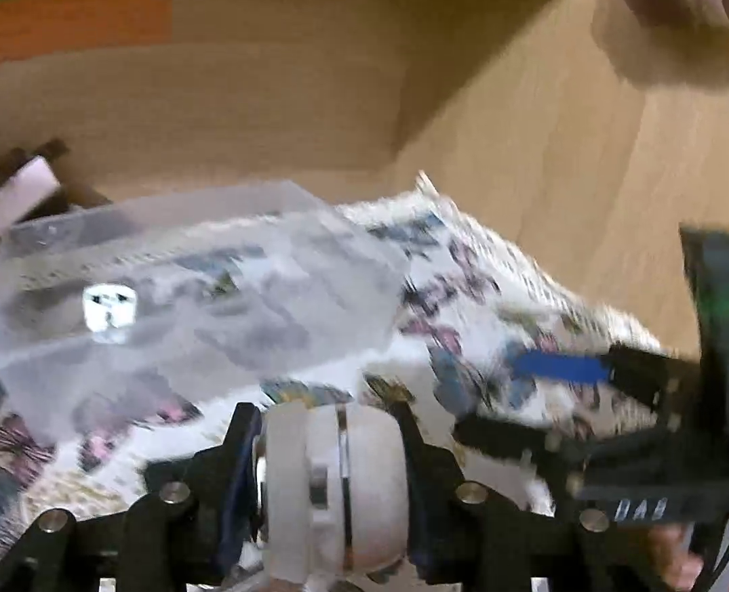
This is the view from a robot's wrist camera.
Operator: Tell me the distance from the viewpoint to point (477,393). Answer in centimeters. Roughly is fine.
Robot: 29 cm
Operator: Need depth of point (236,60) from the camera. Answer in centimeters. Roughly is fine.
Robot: 37 cm
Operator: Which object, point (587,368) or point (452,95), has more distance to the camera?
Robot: point (452,95)
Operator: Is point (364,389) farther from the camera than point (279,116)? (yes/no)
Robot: no
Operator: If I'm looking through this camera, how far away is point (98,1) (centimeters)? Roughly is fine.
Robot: 25 cm
